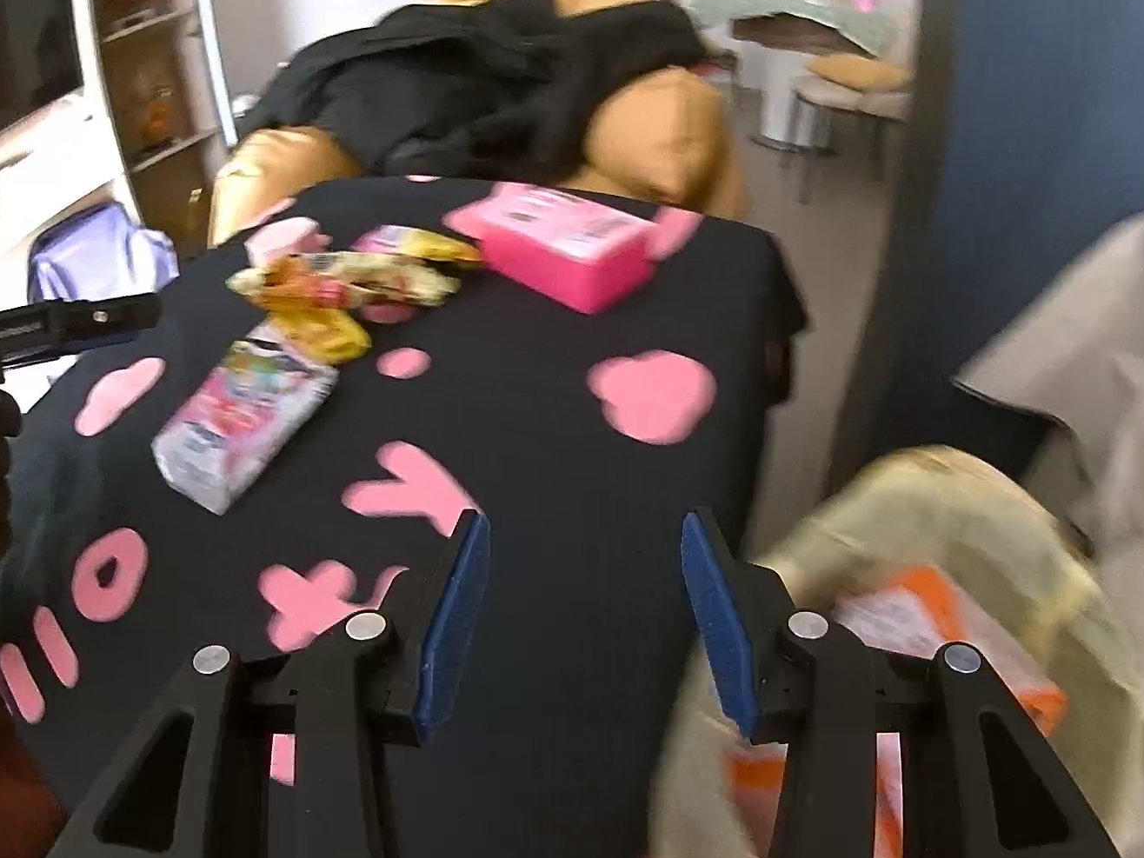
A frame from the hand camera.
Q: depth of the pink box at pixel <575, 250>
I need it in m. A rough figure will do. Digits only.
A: 0.34
